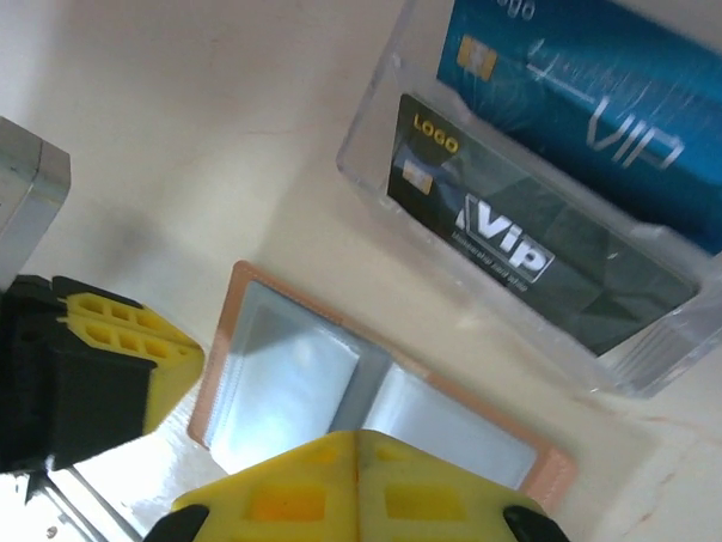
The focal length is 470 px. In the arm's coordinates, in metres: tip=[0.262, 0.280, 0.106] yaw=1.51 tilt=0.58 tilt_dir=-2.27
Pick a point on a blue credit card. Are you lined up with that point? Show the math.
Blue credit card: at (619, 101)
Spot straight below the gripper: (470, 348)
Offset right in the image ≈ 0.043 m
Offset up in the image ≈ 0.074 m
Image right, in the arm's axes = (cos(yaw), sin(yaw)) = (cos(1.51), sin(1.51)) = (0.061, 0.998)
Image up, in the arm's axes = (-sin(yaw), cos(yaw)) = (-0.998, 0.061)
Move = offset right × image right + offset up × image up = 0.043 × (0.061, 0.998) + 0.074 × (-0.998, 0.061) = (-0.071, 0.047) m
New position = tip + move = (0.262, 0.280) + (-0.071, 0.047) = (0.191, 0.327) m
Length of the move = √((-0.071)² + 0.047²) = 0.085 m
Lined up (within 0.02 m)? 0.085 ≥ 0.02, so no
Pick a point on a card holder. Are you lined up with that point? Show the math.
Card holder: at (298, 373)
Spot straight below the gripper: (470, 348)
Offset right in the image ≈ -0.070 m
Offset up in the image ≈ -0.018 m
Image right, in the arm's axes = (cos(yaw), sin(yaw)) = (cos(1.51), sin(1.51)) = (0.061, 0.998)
Image up, in the arm's axes = (-sin(yaw), cos(yaw)) = (-0.998, 0.061)
Move = offset right × image right + offset up × image up = -0.070 × (0.061, 0.998) + (-0.018) × (-0.998, 0.061) = (0.014, -0.071) m
New position = tip + move = (0.262, 0.280) + (0.014, -0.071) = (0.276, 0.209) m
Length of the move = √(0.014² + (-0.071)²) = 0.072 m
Lined up (within 0.02 m)? 0.072 ≥ 0.02, so no
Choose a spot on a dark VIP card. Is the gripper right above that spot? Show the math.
Dark VIP card: at (563, 263)
Spot straight below the gripper: (470, 348)
Offset right in the image ≈ 0.032 m
Offset up in the image ≈ 0.035 m
Image right, in the arm's axes = (cos(yaw), sin(yaw)) = (cos(1.51), sin(1.51)) = (0.061, 0.998)
Image up, in the arm's axes = (-sin(yaw), cos(yaw)) = (-0.998, 0.061)
Move = offset right × image right + offset up × image up = 0.032 × (0.061, 0.998) + 0.035 × (-0.998, 0.061) = (-0.033, 0.034) m
New position = tip + move = (0.262, 0.280) + (-0.033, 0.034) = (0.229, 0.314) m
Length of the move = √((-0.033)² + 0.034²) = 0.047 m
Lined up (within 0.02 m)? 0.047 ≥ 0.02, so no
